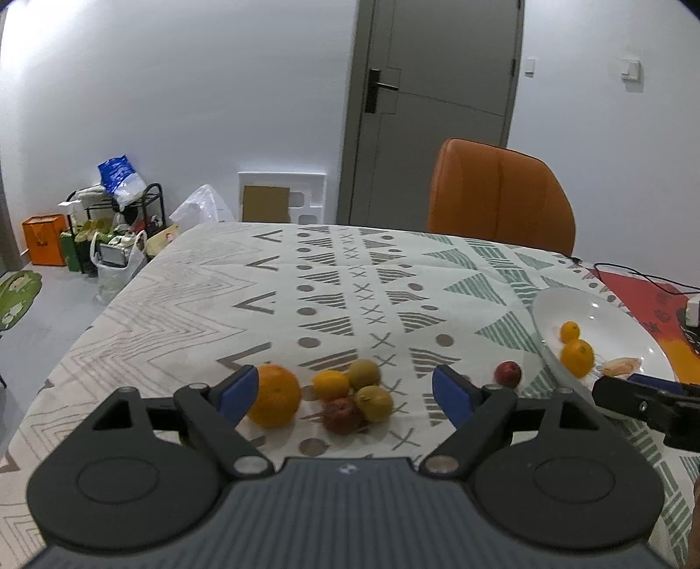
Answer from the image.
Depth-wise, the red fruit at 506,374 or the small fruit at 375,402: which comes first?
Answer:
the small fruit
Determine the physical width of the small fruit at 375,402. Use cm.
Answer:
2.3 centimetres
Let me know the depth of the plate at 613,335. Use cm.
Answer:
30.6 centimetres
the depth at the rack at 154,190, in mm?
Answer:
1529 millimetres
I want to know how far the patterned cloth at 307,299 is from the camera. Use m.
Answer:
0.333 metres
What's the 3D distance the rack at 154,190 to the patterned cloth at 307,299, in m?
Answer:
1.689 metres
